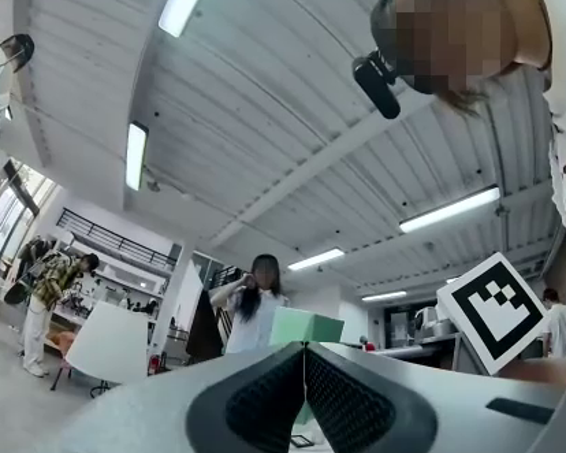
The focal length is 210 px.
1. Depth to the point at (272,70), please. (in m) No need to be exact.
About 1.6 m from the camera.
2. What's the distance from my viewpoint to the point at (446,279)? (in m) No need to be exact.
About 3.7 m.
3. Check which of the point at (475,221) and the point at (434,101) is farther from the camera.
The point at (475,221) lies farther out.
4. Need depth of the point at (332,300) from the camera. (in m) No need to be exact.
About 5.1 m.
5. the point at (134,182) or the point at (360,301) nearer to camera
The point at (134,182).
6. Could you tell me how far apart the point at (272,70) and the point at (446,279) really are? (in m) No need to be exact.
Close to 5.0 m.
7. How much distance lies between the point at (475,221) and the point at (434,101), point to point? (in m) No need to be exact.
Roughly 2.2 m in a straight line.
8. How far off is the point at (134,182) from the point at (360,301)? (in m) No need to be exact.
It's about 5.8 m.
